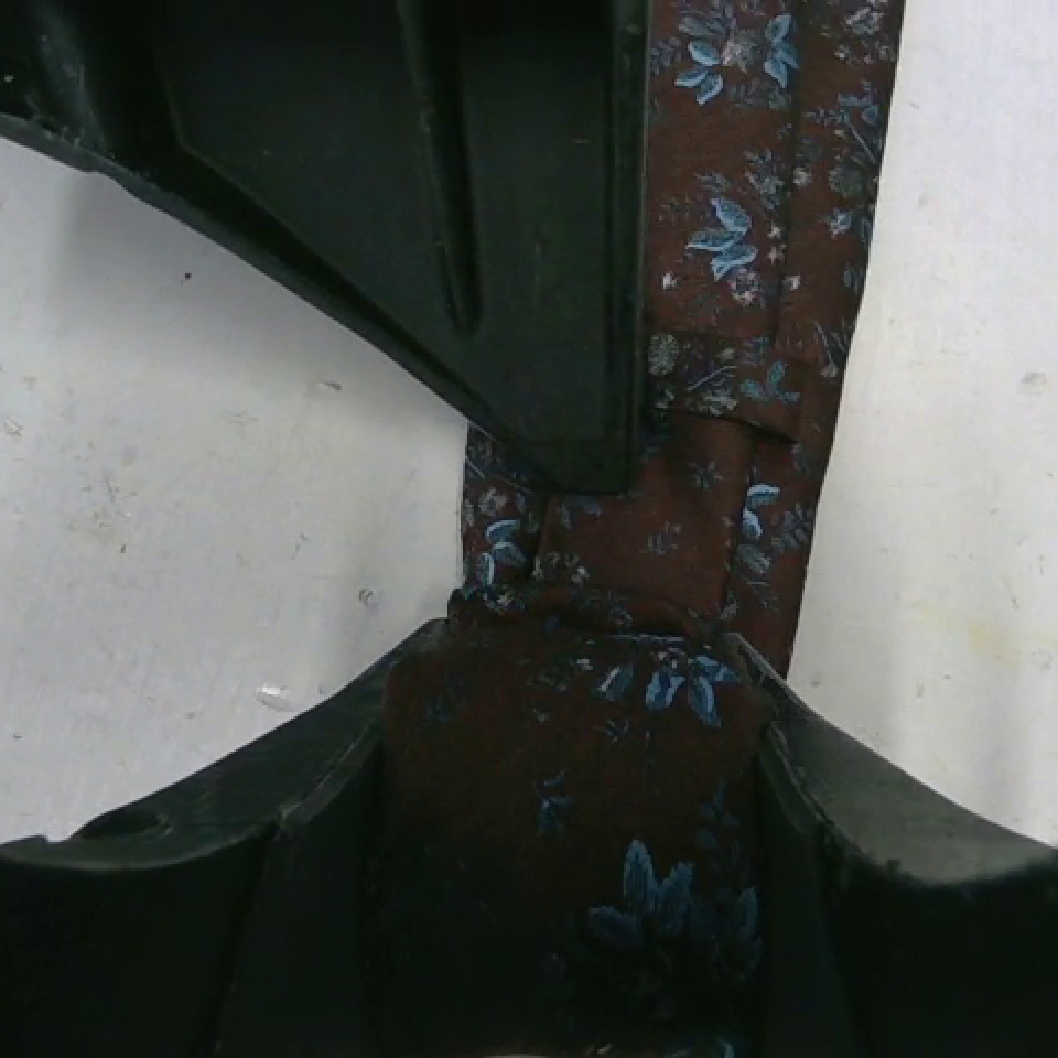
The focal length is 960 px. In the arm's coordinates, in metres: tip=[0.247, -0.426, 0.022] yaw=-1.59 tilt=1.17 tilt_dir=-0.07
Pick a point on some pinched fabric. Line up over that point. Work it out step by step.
Pinched fabric: at (574, 715)
Spot straight below the gripper: (585, 649)
Error right in the image ≈ -0.005 m
Error up in the image ≈ -0.015 m
Image right, in the arm's axes = (cos(yaw), sin(yaw)) = (cos(-1.59), sin(-1.59)) = (-0.019, -1.000)
Image up, in the arm's axes = (-sin(yaw), cos(yaw)) = (1.000, -0.019)
Move = error right × image right + error up × image up = -0.005 × (-0.019, -1.000) + (-0.015) × (1.000, -0.019) = (-0.015, 0.005) m
Goal = tip + move = (0.247, -0.426) + (-0.015, 0.005) = (0.232, -0.421) m
Length of the move = √((-0.015)² + 0.005²) = 0.016 m
Lined up to begin with (within 0.02 m)? 0.016 < 0.02, so yes
